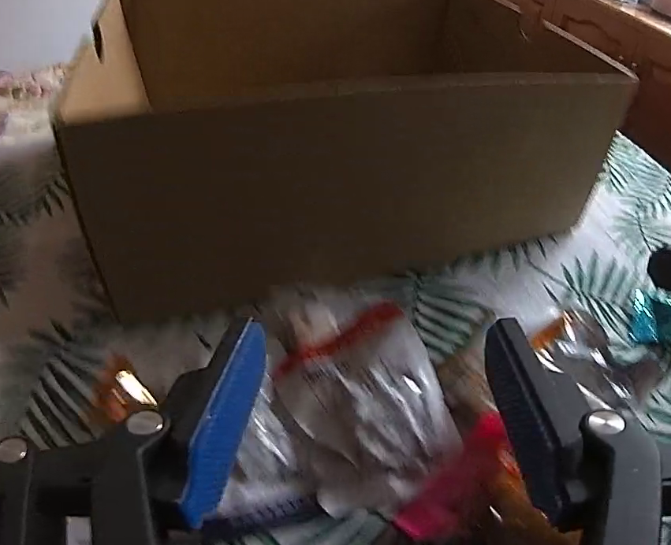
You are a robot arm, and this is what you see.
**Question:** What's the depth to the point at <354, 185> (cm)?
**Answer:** 21.3 centimeters

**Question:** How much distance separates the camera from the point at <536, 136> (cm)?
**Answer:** 23.0 centimeters

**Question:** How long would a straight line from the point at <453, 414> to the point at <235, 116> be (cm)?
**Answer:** 15.2 centimeters

